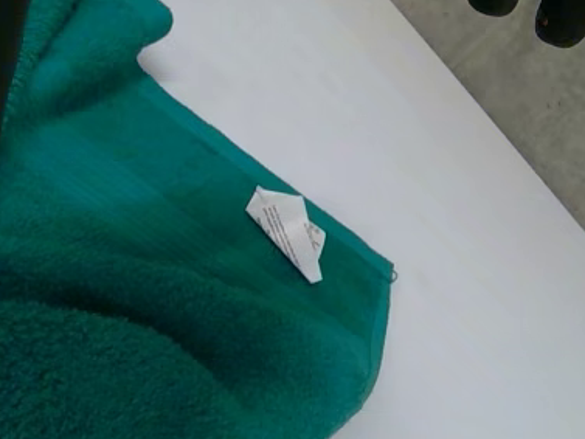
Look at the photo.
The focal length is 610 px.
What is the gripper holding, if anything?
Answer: Nothing visible
Depth estimate for the green towel at (50, 404), please. I need it in millimetres. Reply in plain English.
Answer: I'd say 162mm.
What distance separates the label at (289, 230) from the camera in millimetres? Reply in plain English.
Answer: 312mm or so.
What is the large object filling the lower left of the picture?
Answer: A towel
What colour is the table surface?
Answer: White
